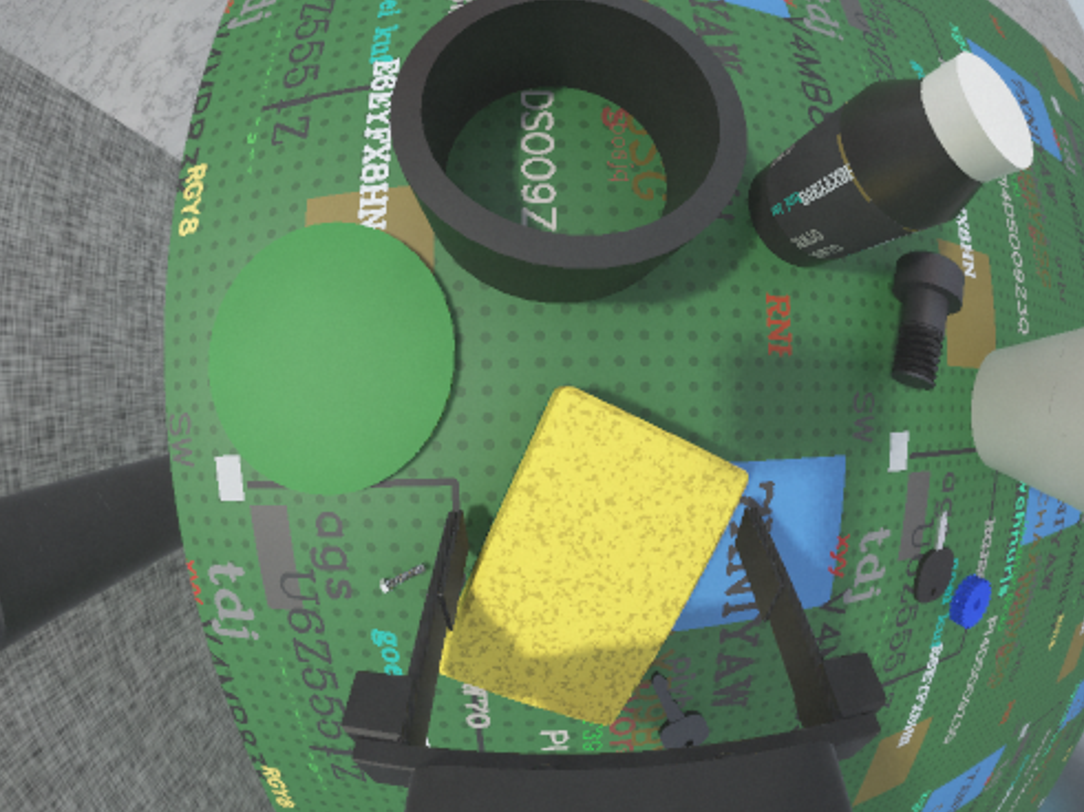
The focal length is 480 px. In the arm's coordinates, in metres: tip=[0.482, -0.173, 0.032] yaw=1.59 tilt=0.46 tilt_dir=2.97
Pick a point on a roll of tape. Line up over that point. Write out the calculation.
Roll of tape: pixel (586, 58)
Spot straight below the gripper: (602, 523)
Gap right in the picture ~ -0.006 m
Gap up in the picture ~ 0.153 m
Picture right, in the arm's axes = (cos(yaw), sin(yaw)) = (cos(1.59), sin(1.59)) = (-0.019, 1.000)
Picture up, in the arm's axes = (-sin(yaw), cos(yaw)) = (-1.000, -0.019)
Move = gap right * picture right + gap up * picture up = -0.006 * (-0.019, 1.000) + 0.153 * (-1.000, -0.019) = (-0.153, -0.009) m
Goal = tip + move = (0.482, -0.173) + (-0.153, -0.009) = (0.329, -0.182) m
Distance to move = sqrt((-0.153)**2 + (-0.009)**2) = 0.153 m
Lined up before the move (within 0.02 m)? 0.153 >= 0.02, so no
